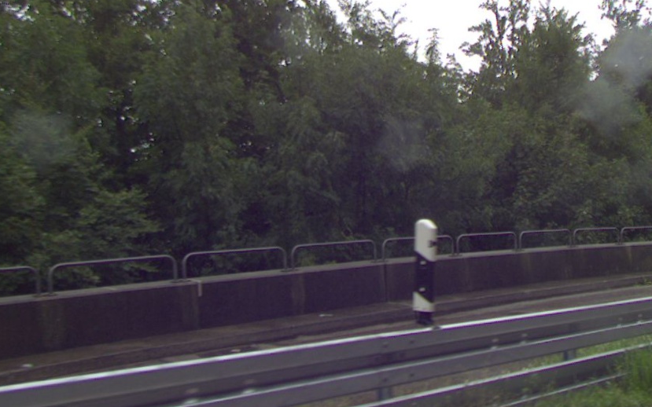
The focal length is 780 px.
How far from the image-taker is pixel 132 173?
23458 millimetres

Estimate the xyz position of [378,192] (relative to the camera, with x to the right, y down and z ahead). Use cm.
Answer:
(136, -26, 1989)

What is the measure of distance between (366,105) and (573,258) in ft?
19.8

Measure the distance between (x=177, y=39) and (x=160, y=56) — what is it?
2.45ft

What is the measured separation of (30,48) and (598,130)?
18.1 metres

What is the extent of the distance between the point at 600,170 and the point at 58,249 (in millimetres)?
16255

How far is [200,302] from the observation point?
1180 centimetres

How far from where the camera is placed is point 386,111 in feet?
61.8

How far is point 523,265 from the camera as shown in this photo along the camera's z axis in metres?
16.5

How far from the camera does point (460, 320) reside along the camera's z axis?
12892mm

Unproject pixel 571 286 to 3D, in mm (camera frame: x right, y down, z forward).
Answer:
(5211, 1694, 16309)

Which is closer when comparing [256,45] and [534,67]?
[256,45]

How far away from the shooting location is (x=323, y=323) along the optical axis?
12.3m

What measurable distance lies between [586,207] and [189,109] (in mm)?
11841

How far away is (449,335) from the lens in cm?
1132

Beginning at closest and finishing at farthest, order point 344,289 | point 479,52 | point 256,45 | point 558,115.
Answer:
1. point 344,289
2. point 256,45
3. point 558,115
4. point 479,52

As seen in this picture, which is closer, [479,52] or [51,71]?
[51,71]

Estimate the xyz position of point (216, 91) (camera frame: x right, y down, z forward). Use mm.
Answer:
(-2664, -2642, 19301)

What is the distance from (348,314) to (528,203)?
11.5m

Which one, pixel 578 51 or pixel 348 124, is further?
pixel 578 51

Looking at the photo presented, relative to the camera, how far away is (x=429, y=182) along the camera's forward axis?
23162mm

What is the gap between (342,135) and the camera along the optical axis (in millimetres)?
17712

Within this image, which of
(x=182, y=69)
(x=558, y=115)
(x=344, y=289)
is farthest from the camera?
(x=558, y=115)
